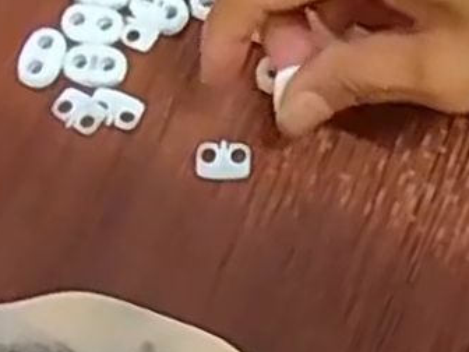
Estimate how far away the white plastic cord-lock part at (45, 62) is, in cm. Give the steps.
Edge pixels: (42, 27), (42, 89)
Physical span ≈ 2.2 cm
Span in the image = 89 - 27 = 62 px
Focal length ≈ 1010 px
Depth = focal length * physical span / span in the image = 1010 * 2.2 / 62 = 35.8 cm
